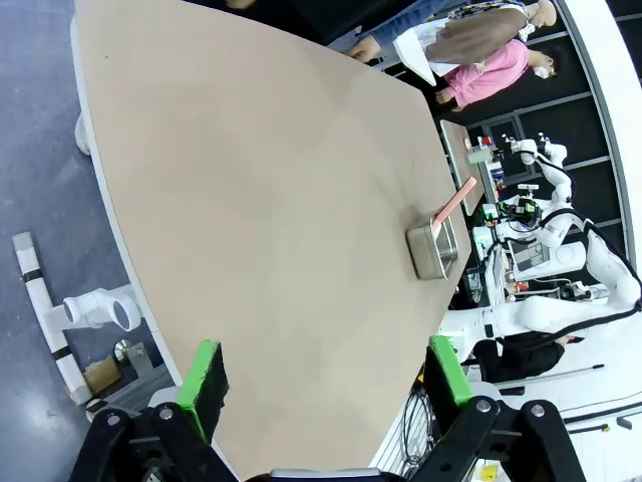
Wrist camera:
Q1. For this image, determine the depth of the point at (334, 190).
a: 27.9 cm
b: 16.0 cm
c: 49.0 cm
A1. c

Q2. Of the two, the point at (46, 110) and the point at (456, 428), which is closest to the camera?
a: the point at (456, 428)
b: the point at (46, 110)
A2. a

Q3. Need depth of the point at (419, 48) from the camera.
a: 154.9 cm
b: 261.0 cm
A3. a

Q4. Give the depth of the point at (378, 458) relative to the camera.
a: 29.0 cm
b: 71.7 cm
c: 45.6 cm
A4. b

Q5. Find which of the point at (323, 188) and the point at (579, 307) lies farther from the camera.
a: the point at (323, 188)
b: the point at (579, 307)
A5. b

